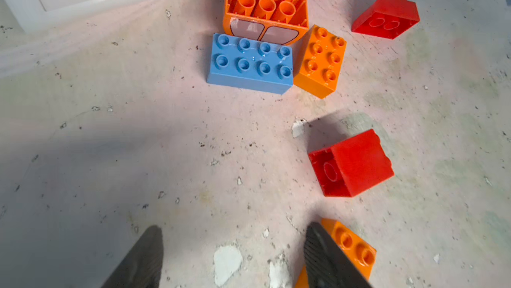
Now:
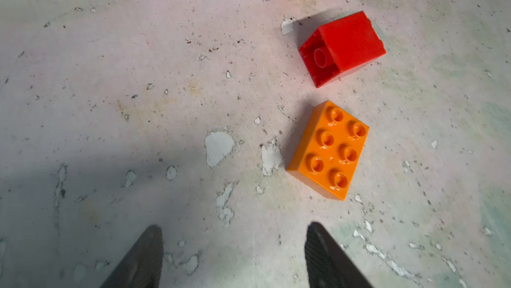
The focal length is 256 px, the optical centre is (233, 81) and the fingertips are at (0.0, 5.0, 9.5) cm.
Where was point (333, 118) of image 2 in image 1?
[342, 242]
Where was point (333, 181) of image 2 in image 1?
out of view
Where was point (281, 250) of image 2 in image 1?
out of view
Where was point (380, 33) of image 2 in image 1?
[386, 140]
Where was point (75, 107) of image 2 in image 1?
[85, 219]
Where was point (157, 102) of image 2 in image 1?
[168, 212]
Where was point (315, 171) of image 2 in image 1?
out of view
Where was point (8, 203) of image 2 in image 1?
out of view
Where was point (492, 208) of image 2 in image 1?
out of view
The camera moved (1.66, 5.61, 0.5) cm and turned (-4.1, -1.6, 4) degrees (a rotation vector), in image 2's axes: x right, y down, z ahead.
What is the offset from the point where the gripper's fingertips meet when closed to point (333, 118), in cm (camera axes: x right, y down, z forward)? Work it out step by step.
Same point in image 1: (342, 242)
Lens distortion: small, but non-square pixels can throw off triangulation
Depth by eye ≈ 15.8 cm
Right of the camera = (x − centre x) × depth ÷ focal length = (333 − 233) × 15.8 ÷ 256 = 6.2 cm
Down from the camera = (y − centre y) × depth ÷ focal length = (118 − 81) × 15.8 ÷ 256 = 2.3 cm
Offset = (right, down, depth) − fingertips = (6.2, 2.3, 15.8) − (0.0, 5.0, 9.5) = (6.2, -2.7, 6.3) cm
Would closing now pinch that exact spot? no
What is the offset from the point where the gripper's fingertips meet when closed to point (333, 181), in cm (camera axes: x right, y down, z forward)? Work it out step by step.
Same point in image 1: out of view, so can't triangulate
Depth by eye ≈ 14.7 cm
Right of the camera ≈ 5.7 cm
Down from the camera ≈ 5.3 cm
Offset = (right, down, depth) − fingertips = (5.7, 5.3, 14.7) − (0.0, 5.0, 9.5) = (5.7, 0.3, 5.2) cm
Would closing now pinch that exact spot? no
